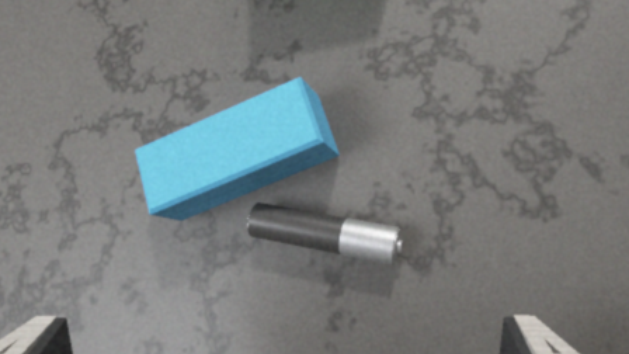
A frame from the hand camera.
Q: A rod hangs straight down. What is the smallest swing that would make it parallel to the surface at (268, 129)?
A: 90°
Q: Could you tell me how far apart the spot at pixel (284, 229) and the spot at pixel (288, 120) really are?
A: 31mm
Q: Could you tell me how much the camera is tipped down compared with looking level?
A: 70°
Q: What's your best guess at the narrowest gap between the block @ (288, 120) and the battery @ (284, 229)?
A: 5mm
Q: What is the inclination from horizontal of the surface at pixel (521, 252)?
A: 0°
